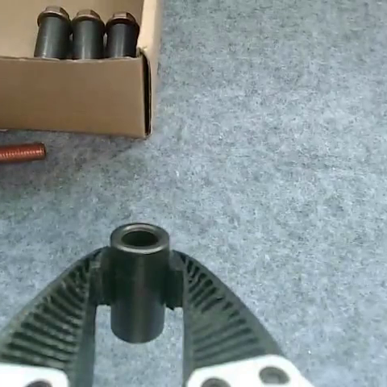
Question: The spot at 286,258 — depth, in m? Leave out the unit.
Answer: 0.182

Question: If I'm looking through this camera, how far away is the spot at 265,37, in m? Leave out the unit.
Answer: 0.235

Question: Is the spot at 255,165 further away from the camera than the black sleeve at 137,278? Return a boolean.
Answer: True

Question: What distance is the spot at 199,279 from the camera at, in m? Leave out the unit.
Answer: 0.111

